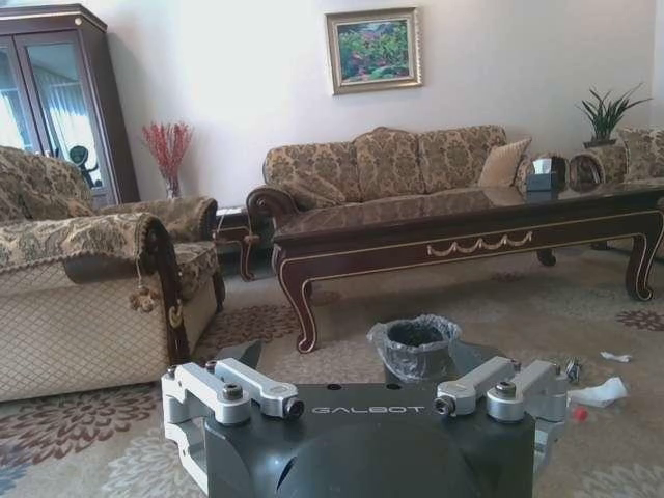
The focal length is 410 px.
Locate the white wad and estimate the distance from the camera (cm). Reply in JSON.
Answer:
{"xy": [601, 392], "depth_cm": 112.7}

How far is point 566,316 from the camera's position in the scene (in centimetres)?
175.2

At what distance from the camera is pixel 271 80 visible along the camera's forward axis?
11.398 ft

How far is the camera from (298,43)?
3.44 meters

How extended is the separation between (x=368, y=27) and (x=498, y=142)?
1.47 m

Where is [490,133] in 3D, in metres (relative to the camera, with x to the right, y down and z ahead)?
(1.314, -1.018, 3.423)

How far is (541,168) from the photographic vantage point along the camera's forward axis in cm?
203.5

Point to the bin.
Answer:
(415,346)

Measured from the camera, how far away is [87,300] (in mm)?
1419

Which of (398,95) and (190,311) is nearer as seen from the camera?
(190,311)

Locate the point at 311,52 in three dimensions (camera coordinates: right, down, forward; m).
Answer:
(-0.188, -1.717, 3.457)

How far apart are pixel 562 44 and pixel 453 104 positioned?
111.2 cm

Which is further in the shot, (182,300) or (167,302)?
(182,300)

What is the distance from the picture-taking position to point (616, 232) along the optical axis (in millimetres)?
1728

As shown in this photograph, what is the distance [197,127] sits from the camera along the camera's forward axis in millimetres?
3497

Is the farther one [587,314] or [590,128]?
[590,128]

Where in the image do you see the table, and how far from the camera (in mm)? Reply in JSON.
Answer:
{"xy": [467, 222], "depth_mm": 1655}

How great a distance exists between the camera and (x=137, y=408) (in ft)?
4.64

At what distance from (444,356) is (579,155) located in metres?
2.32

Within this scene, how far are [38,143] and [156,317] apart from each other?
2.45m
